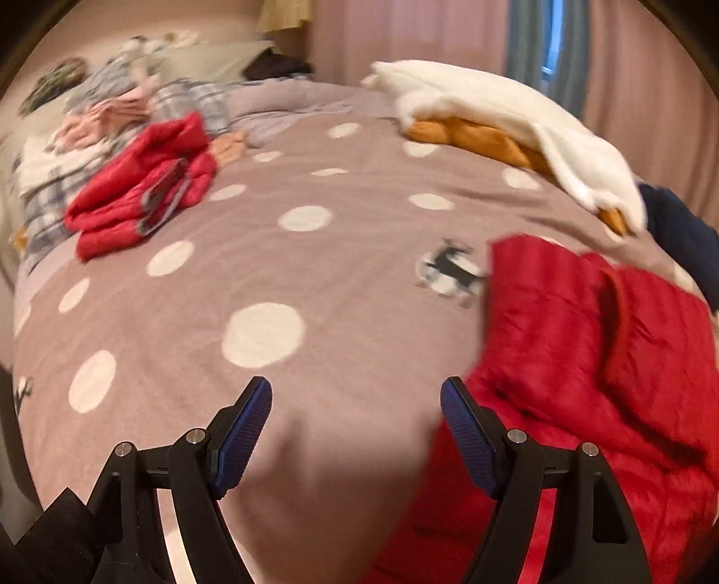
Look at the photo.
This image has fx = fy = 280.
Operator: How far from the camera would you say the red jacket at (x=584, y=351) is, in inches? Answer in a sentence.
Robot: From the viewpoint of this photo, the red jacket at (x=584, y=351) is 5.3 in away.
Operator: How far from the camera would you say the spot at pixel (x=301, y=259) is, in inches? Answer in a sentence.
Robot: From the viewpoint of this photo, the spot at pixel (x=301, y=259) is 10.8 in away.
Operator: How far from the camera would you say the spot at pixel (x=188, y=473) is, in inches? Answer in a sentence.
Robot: From the viewpoint of this photo, the spot at pixel (x=188, y=473) is 2.1 in away.
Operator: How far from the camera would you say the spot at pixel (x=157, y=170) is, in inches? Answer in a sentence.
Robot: From the viewpoint of this photo, the spot at pixel (x=157, y=170) is 12.2 in away.
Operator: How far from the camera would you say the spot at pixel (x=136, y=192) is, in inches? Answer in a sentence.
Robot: From the viewpoint of this photo, the spot at pixel (x=136, y=192) is 10.8 in away.
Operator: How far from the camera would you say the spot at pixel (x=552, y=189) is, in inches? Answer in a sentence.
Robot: From the viewpoint of this photo, the spot at pixel (x=552, y=189) is 13.9 in away.
